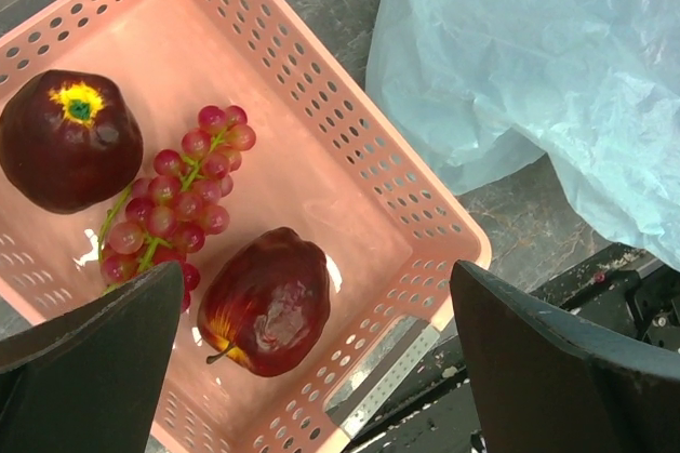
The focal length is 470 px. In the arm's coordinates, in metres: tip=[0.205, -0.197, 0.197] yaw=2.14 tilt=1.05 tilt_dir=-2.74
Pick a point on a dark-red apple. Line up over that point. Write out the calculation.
Dark-red apple: at (270, 301)
Spot straight below the gripper: (257, 278)
Error right in the picture ~ 0.008 m
Error up in the picture ~ -0.013 m
Picture right, in the arm's axes = (cos(yaw), sin(yaw)) = (cos(2.14), sin(2.14)) = (-0.539, 0.842)
Picture up, in the arm's axes = (-sin(yaw), cos(yaw)) = (-0.842, -0.539)
Move = error right * picture right + error up * picture up = 0.008 * (-0.539, 0.842) + (-0.013) * (-0.842, -0.539) = (0.007, 0.014) m
New position = tip + move = (0.205, -0.197) + (0.007, 0.014) = (0.212, -0.183) m
Distance to move = sqrt(0.007**2 + 0.014**2) = 0.016 m
Lined up to begin with (within 0.02 m)? 0.016 < 0.02, so yes
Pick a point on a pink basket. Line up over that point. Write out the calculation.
Pink basket: at (375, 187)
Spot straight below the gripper: (257, 278)
Error right in the picture ~ 0.088 m
Error up in the picture ~ 0.064 m
Picture right, in the arm's axes = (cos(yaw), sin(yaw)) = (cos(2.14), sin(2.14)) = (-0.539, 0.842)
Picture up, in the arm's axes = (-sin(yaw), cos(yaw)) = (-0.842, -0.539)
Move = error right * picture right + error up * picture up = 0.088 * (-0.539, 0.842) + 0.064 * (-0.842, -0.539) = (-0.101, 0.040) m
New position = tip + move = (0.205, -0.197) + (-0.101, 0.040) = (0.104, -0.157) m
Distance to move = sqrt((-0.101)**2 + 0.040**2) = 0.109 m
Lined up to begin with (within 0.02 m)? 0.109 >= 0.02, so no
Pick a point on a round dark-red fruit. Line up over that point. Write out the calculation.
Round dark-red fruit: at (69, 141)
Spot straight below the gripper: (257, 278)
Error right in the picture ~ -0.096 m
Error up in the picture ~ 0.065 m
Picture right, in the arm's axes = (cos(yaw), sin(yaw)) = (cos(2.14), sin(2.14)) = (-0.539, 0.842)
Picture up, in the arm's axes = (-sin(yaw), cos(yaw)) = (-0.842, -0.539)
Move = error right * picture right + error up * picture up = -0.096 * (-0.539, 0.842) + 0.065 * (-0.842, -0.539) = (-0.003, -0.116) m
New position = tip + move = (0.205, -0.197) + (-0.003, -0.116) = (0.202, -0.313) m
Distance to move = sqrt((-0.003)**2 + (-0.116)**2) = 0.116 m
Lined up to begin with (within 0.02 m)? 0.116 >= 0.02, so no
